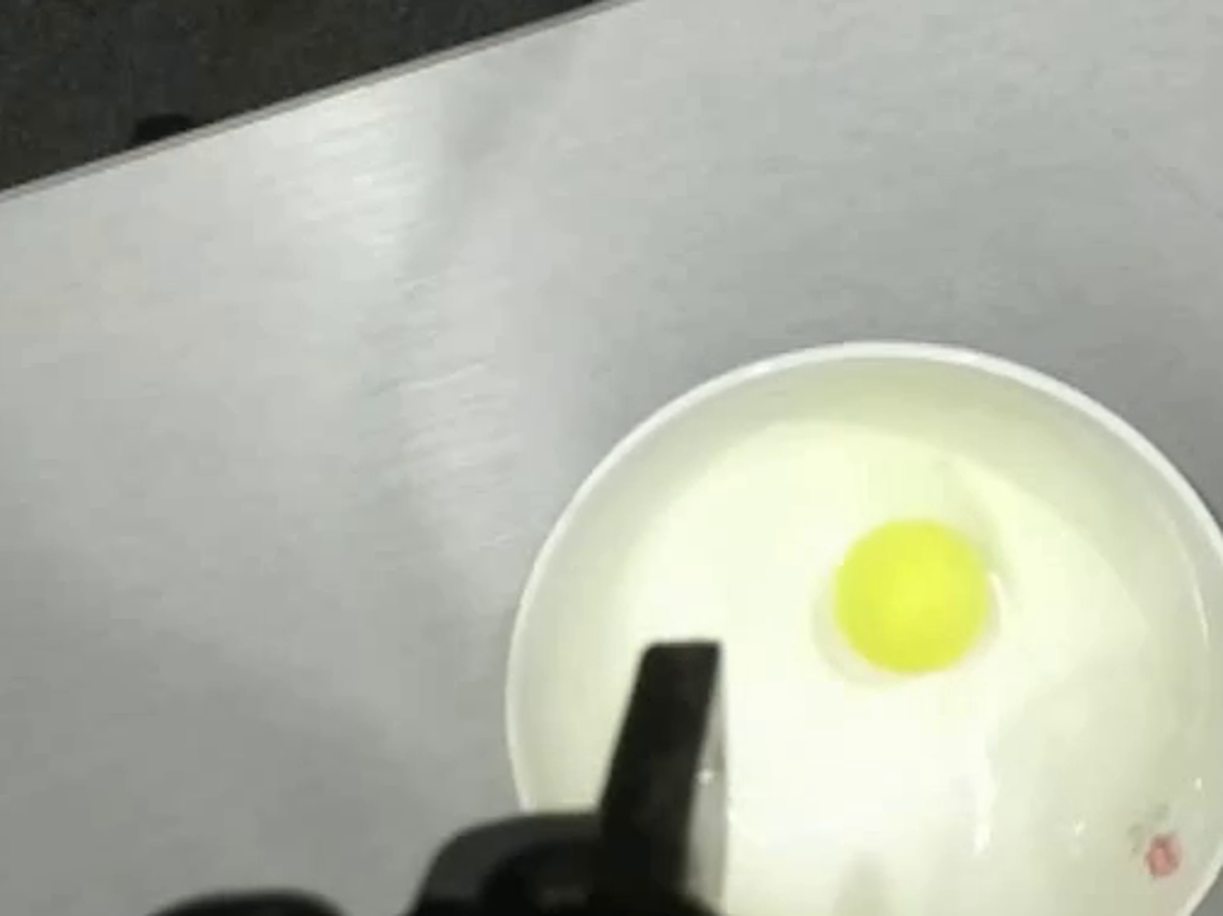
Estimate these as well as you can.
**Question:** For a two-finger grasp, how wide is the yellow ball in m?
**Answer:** roughly 0.041 m

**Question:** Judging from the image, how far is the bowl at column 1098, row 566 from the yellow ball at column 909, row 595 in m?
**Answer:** roughly 0.051 m

